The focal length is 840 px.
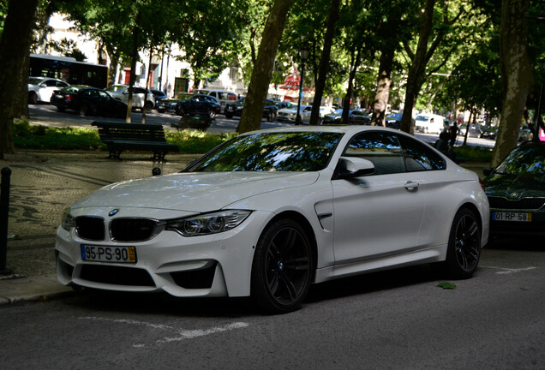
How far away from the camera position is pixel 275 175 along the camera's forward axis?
6988 mm

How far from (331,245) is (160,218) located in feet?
5.15

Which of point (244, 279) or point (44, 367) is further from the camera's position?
point (244, 279)

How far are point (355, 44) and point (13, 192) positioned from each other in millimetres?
23008

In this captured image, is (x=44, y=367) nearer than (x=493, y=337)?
Yes

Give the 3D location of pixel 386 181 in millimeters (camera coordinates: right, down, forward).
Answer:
(1048, -35, 7688)

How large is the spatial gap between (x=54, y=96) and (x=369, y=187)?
3794 centimetres

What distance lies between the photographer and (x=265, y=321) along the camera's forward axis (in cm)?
629

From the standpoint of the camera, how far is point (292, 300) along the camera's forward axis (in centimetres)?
658

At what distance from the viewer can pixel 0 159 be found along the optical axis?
58.3 ft

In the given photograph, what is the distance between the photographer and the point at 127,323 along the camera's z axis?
6105 millimetres

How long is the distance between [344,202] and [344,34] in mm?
46768

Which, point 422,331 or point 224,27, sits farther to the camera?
point 224,27

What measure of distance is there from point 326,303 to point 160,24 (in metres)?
26.5

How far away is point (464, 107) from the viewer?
4603cm

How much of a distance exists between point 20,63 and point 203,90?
4600 cm

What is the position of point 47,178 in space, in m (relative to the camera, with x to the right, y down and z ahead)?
(-4.18, -0.12, 15.61)

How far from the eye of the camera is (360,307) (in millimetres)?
7039

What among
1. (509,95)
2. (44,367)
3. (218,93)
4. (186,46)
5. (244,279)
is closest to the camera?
(44,367)

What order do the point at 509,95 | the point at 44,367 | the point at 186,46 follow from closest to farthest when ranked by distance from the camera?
1. the point at 44,367
2. the point at 509,95
3. the point at 186,46

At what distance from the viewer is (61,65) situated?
55.4m

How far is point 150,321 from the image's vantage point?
618 cm

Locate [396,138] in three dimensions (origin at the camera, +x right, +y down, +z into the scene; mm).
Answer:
(1218, -459, 8258)
